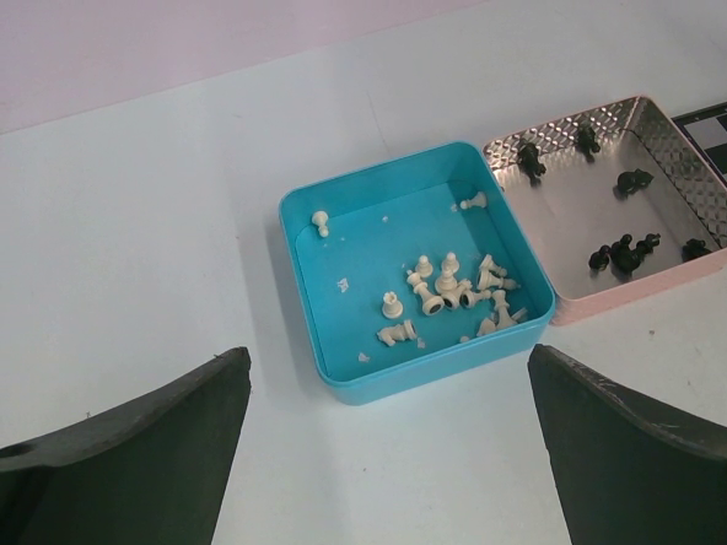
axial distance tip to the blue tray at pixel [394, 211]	27.7 centimeters
